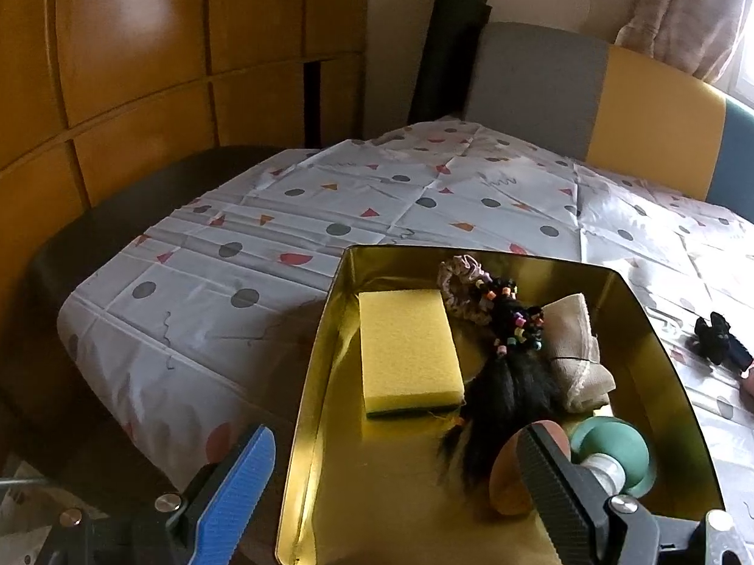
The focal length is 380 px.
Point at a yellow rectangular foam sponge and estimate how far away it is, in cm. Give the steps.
Location: (411, 369)
Edges: (361, 354), (454, 345)
Span in pixels = √((454 − 361)² + (354 − 345)²) = 93 px
True span ≈ 6.9 cm
Depth = focal length × true span ÷ span in pixels = 380 × 6.9 ÷ 93 = 28.2 cm
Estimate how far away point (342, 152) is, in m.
0.67
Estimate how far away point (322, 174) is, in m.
0.58
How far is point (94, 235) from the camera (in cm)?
46.8
